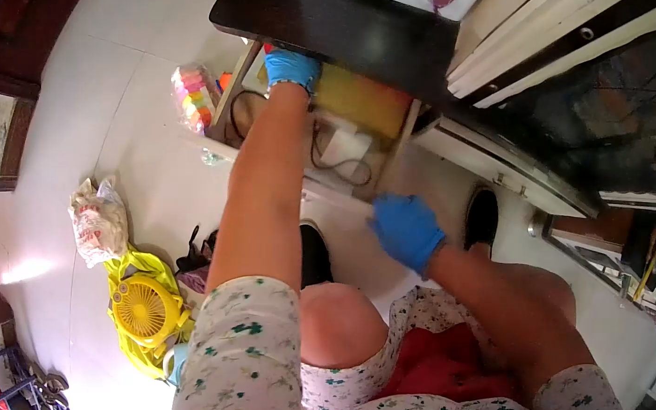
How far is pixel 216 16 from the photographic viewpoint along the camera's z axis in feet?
1.153

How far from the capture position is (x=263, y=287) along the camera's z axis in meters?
0.190

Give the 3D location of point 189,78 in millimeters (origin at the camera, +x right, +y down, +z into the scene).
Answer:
(-349, -318, 616)

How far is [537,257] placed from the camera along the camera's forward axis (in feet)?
2.299

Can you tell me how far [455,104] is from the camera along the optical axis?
1.319 ft

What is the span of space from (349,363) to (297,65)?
38.6 cm

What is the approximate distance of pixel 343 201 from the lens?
1.796 ft

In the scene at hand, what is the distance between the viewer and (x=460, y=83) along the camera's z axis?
33.4cm

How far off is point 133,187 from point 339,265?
24.25 inches

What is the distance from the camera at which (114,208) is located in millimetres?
641

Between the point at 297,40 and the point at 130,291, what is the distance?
2.392 feet

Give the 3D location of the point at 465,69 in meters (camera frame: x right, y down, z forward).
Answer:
(0.175, -0.164, 0.298)

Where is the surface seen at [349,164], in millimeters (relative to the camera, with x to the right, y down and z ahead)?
(41, -74, 528)

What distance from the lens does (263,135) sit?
11.47 inches

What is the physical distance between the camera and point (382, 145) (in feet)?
1.738
